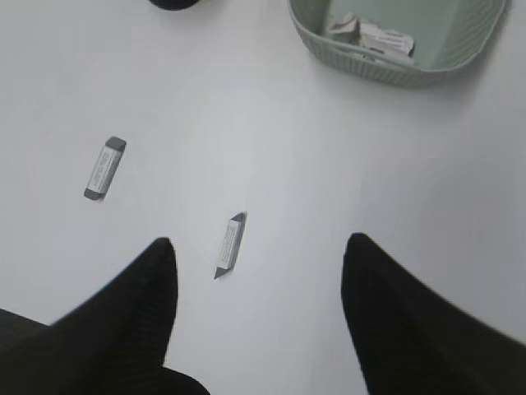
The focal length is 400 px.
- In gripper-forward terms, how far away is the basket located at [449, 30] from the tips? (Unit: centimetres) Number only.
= 27.4
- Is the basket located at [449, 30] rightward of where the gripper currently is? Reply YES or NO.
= YES
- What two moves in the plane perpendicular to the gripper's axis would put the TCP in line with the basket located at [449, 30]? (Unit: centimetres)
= right 17.1, up 4.7
